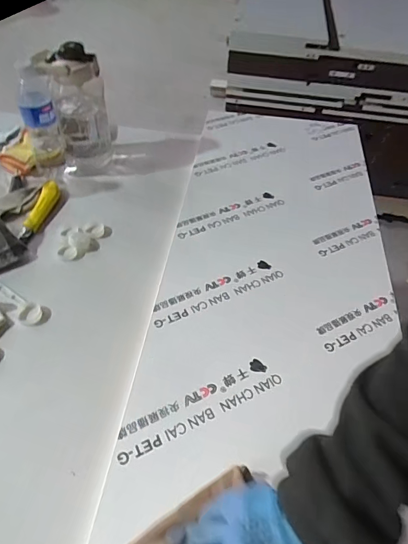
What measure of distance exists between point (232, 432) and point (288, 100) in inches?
70.50

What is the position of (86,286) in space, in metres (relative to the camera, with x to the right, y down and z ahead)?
(-0.197, 0.025, 0.677)

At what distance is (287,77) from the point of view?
184.7 cm

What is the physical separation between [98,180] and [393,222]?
170.3 centimetres

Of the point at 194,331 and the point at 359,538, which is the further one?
the point at 194,331

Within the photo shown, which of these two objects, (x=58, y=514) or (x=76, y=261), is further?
(x=76, y=261)

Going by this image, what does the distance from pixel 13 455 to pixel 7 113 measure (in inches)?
30.95

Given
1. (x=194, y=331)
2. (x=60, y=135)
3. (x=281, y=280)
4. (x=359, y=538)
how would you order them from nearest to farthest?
(x=359, y=538), (x=194, y=331), (x=281, y=280), (x=60, y=135)

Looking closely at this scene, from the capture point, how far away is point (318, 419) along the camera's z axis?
1.706ft

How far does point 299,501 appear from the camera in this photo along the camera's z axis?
32.2 centimetres

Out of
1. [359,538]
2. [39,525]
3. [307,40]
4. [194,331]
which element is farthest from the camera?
[307,40]

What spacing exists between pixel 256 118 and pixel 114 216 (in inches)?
20.01

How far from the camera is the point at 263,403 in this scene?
0.534m

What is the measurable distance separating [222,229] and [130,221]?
0.600 feet

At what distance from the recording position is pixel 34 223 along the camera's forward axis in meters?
0.767

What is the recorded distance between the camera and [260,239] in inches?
30.04

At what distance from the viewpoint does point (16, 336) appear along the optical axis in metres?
0.614

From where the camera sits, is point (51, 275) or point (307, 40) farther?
point (307, 40)

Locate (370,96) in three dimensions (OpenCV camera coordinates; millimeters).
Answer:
(759, -796, 1834)

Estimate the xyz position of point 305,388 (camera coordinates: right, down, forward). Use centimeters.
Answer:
(13.9, 15.8, 54.9)

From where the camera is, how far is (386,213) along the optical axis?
2094mm

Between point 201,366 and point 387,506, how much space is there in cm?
30.9

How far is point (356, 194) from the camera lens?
87.1 cm
